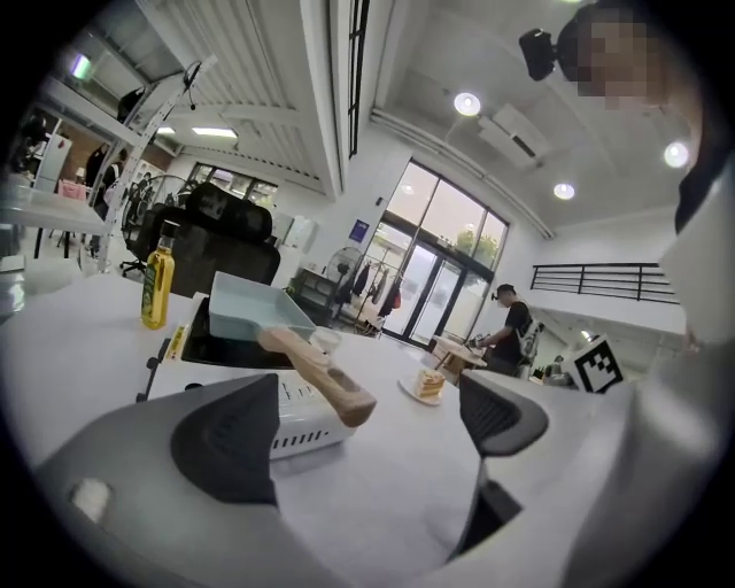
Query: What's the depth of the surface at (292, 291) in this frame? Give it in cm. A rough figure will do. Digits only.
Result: 304
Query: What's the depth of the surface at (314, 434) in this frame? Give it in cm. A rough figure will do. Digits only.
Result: 17
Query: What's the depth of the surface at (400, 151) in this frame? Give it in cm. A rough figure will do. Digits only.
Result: 362
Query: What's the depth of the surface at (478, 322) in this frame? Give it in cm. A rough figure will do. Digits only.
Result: 435
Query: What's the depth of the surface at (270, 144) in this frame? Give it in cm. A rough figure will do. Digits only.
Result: 238
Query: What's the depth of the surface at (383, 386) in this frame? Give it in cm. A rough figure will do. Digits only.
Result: 44
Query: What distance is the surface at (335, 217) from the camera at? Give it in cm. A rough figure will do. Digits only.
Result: 350
